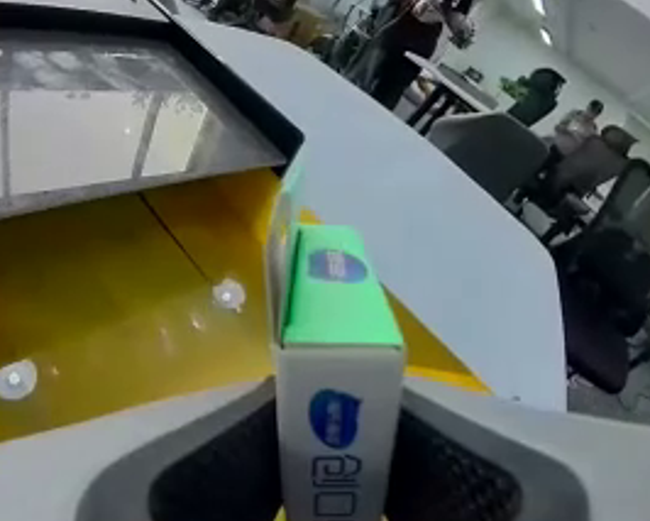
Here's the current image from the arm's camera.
distant one of the spot at (504, 262), the spot at (47, 99) - The spot at (504, 262).
depth reading for the spot at (602, 25) - 355.8 cm.
the spot at (81, 162) depth value - 13.0 cm.
